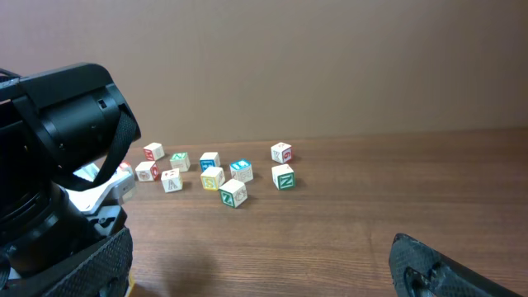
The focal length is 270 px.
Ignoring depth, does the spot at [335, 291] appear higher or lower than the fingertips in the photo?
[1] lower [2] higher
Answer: 1
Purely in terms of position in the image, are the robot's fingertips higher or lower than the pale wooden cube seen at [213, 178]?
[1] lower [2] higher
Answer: 1
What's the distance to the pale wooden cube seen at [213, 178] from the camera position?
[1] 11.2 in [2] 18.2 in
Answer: 2
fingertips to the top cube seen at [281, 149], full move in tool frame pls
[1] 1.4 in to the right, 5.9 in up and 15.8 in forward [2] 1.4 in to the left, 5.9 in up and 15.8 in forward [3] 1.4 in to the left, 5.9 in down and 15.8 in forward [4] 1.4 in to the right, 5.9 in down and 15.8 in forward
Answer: 4
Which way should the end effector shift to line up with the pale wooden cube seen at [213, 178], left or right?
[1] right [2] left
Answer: 2
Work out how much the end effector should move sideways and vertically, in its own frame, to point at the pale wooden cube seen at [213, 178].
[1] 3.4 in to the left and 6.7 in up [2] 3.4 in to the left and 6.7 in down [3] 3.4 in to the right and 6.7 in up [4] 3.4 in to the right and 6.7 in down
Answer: 2
